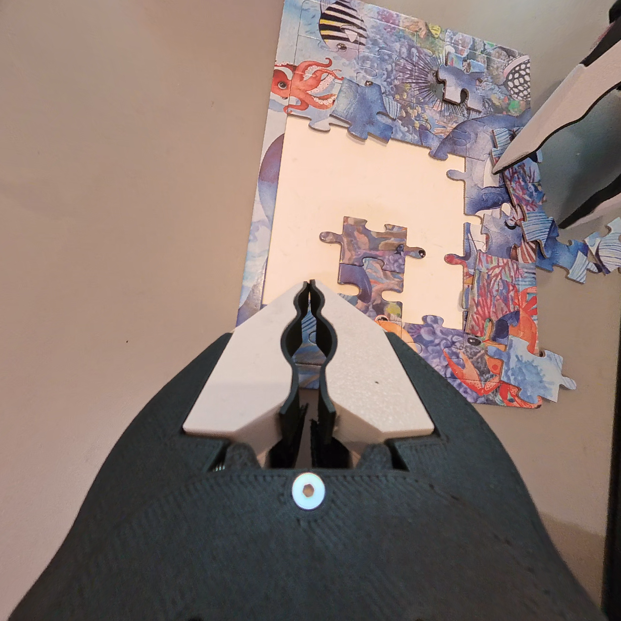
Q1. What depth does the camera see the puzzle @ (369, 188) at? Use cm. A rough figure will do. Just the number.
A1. 19

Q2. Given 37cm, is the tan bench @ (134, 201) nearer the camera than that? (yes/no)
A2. yes

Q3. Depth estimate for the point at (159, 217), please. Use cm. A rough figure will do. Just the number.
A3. 16

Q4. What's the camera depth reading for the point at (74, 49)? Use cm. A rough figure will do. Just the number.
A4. 16

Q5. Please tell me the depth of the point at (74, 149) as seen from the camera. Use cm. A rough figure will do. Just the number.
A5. 16

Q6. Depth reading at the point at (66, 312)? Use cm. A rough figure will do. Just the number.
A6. 14

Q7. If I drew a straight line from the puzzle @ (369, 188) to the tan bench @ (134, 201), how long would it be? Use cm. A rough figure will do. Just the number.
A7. 15

